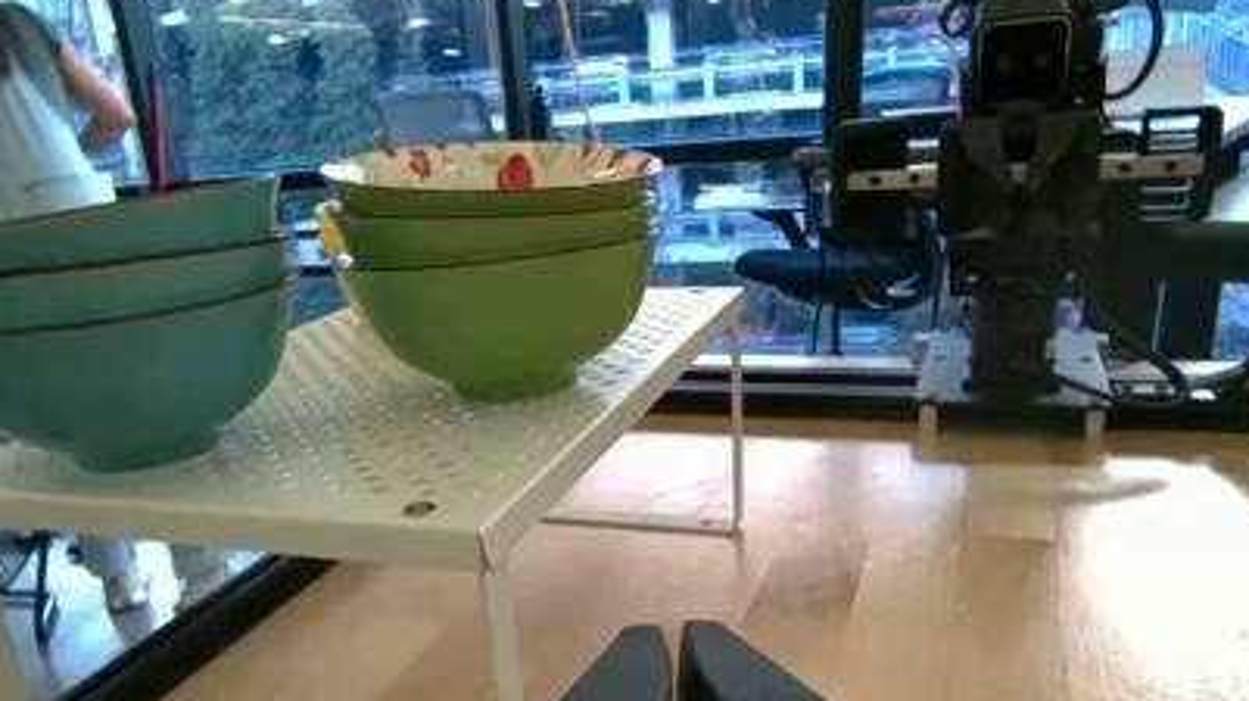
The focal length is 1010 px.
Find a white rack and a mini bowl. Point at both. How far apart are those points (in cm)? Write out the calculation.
White rack: pixel (369, 472), depth: about 31.4 cm
Mini bowl: pixel (499, 322), depth: about 34.1 cm
Difference across the image: about 6.4 cm
Depth difference = 34.1 - 31.4 = 2.7 cm
Straight-line distance = sqrt(difference across the image^2 + depth difference^2) = sqrt(6.4^2 + 2.7^2) = 6.9 cm
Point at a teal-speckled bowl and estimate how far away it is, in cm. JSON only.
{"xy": [17, 300], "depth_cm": 27.6}
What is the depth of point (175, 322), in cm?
29.6
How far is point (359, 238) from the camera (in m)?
0.34
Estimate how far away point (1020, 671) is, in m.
0.43
